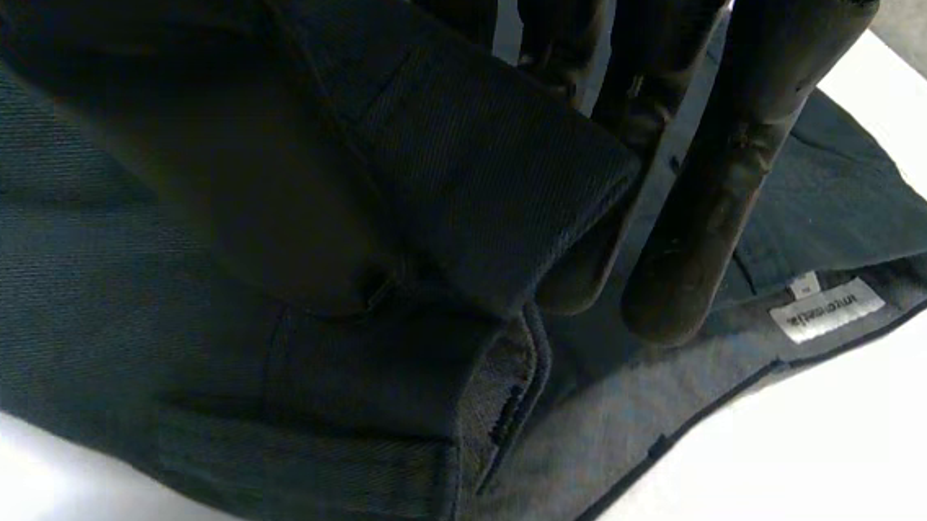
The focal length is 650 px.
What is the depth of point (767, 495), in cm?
20.9
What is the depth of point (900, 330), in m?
0.297
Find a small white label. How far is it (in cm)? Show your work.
Position in the image: (815, 316)
Endpoints: (821, 292), (835, 329)
Apparent size = √((835 - 821)² + (329 - 292)²) = 40 px
True size ≈ 1.7 cm
Distance = focal length × true size / apparent size = 650 × 1.7 / 40 = 27.6 cm
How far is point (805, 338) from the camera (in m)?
0.258
